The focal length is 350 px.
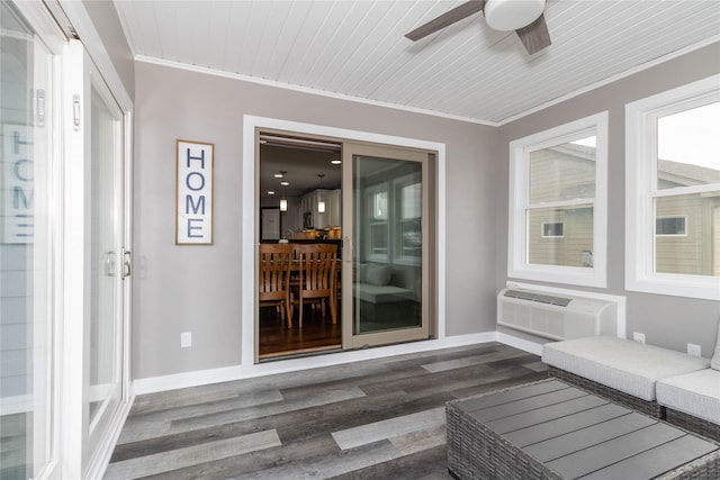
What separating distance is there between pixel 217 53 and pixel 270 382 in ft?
8.79

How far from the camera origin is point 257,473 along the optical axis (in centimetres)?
179

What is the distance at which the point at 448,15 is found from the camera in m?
1.89

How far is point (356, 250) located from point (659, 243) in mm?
2583

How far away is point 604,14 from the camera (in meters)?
2.22

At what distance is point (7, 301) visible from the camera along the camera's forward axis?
118 cm

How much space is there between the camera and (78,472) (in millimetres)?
1521

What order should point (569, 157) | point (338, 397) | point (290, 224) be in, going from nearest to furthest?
point (338, 397)
point (569, 157)
point (290, 224)

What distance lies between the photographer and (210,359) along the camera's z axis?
2.94 meters

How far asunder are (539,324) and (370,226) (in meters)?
1.95

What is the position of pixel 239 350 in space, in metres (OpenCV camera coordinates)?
(-1.05, 0.96, 3.03)

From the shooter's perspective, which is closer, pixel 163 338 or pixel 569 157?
pixel 163 338

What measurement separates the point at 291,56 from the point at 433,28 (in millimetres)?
1212

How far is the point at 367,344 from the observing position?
3.56 metres

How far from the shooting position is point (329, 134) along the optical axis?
3.37 meters

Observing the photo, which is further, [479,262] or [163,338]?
[479,262]

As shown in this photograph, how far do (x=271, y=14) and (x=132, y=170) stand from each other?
1531 millimetres

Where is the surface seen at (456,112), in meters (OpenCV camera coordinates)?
(1.09, -1.44, 3.95)

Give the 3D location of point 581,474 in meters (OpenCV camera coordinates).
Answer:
(0.78, 0.83, 1.23)

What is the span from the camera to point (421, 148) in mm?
3848

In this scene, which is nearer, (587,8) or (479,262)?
(587,8)

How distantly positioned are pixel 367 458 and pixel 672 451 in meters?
1.35

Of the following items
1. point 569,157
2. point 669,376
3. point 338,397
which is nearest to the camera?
point 669,376
